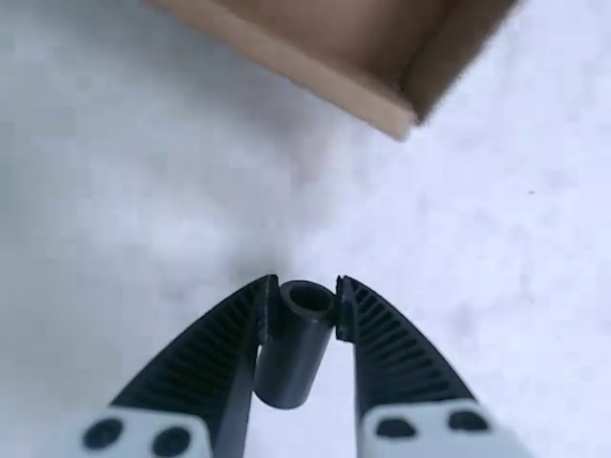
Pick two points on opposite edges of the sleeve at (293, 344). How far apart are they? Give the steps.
True span ≈ 4.0 cm
Endpoints: (284, 408), (303, 281)
Apparent span = √((303 − 284)² + (408 − 281)²) = 128 px
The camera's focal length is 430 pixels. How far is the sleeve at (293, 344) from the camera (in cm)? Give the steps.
Distance from the camera = focal length × true span ÷ apparent span = 430 × 4.0 ÷ 128 = 13.4 cm
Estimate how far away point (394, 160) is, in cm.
13.2
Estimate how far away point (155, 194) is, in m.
0.138
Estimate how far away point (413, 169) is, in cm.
13.3
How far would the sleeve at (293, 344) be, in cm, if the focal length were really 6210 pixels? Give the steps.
Distance from the camera = focal length × true span ÷ apparent span = 6210 × 4.0 ÷ 128 = 194.1 cm
